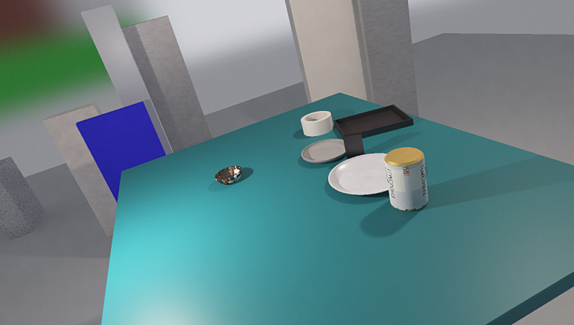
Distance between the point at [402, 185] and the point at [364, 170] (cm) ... 21cm
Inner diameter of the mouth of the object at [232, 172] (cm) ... 7cm
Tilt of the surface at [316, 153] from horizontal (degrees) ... 2°
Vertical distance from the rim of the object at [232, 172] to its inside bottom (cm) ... 2cm
